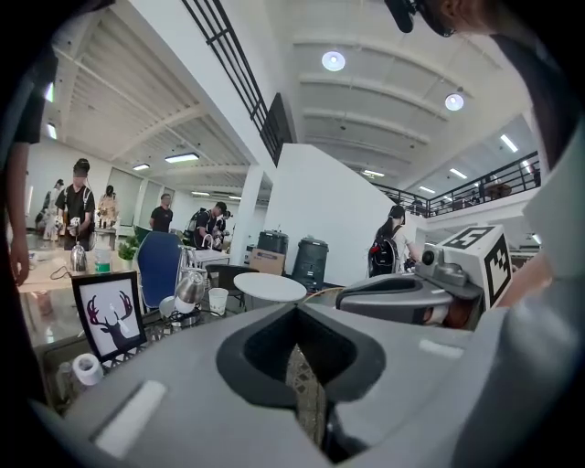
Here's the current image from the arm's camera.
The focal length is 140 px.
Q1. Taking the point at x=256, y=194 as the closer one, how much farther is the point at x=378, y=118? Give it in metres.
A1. Approximately 0.64 m.

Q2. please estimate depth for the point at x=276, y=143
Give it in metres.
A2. Approximately 3.51 m.

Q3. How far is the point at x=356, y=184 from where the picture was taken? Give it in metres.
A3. I'd estimate 3.05 m.

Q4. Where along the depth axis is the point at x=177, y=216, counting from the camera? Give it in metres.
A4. About 4.71 m.

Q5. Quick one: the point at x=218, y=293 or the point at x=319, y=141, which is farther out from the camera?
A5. The point at x=319, y=141 is the more distant one.

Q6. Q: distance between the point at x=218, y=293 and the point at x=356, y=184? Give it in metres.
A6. It's about 3.49 m.

